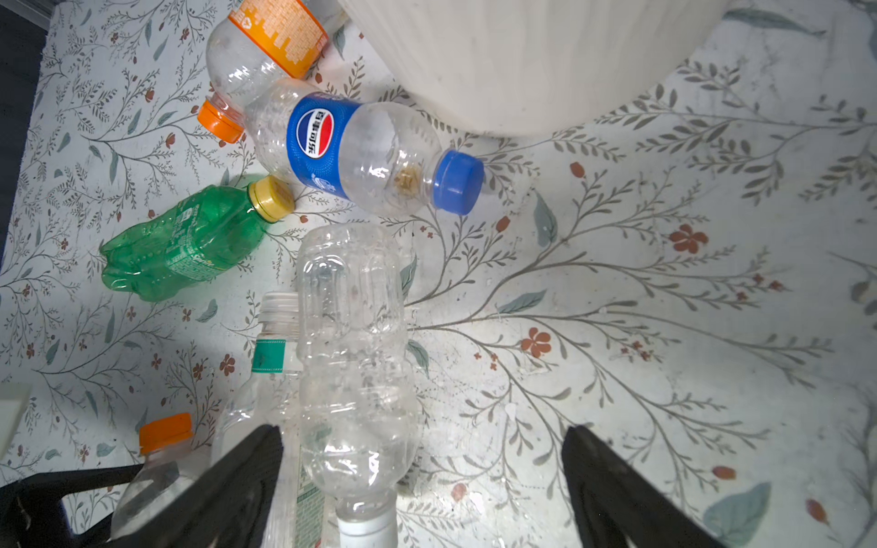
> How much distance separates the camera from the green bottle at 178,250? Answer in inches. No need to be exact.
9 inches.
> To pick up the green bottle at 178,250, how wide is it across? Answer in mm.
65 millimetres.
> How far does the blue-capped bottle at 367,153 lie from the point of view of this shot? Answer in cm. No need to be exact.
16 centimetres.
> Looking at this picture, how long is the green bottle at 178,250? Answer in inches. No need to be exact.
6 inches.
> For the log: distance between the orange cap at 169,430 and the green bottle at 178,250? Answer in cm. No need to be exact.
13 centimetres.
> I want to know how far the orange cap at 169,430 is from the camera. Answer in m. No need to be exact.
0.23 metres.
